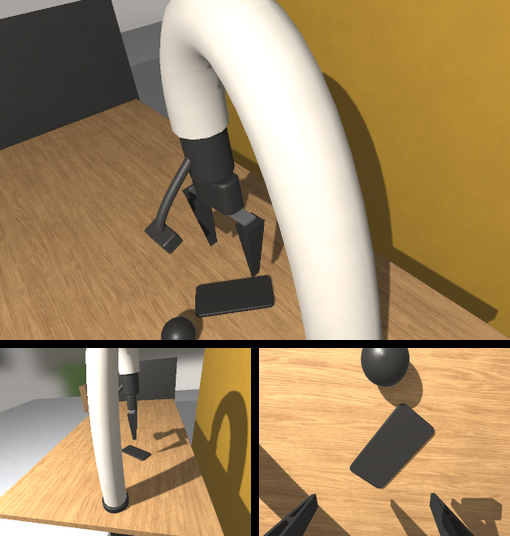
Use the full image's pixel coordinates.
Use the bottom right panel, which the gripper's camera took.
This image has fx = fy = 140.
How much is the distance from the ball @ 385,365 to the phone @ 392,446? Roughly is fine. ~12 centimetres.
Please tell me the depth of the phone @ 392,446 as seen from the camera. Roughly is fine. ~22 centimetres.
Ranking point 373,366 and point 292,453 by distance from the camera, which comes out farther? Point 292,453.
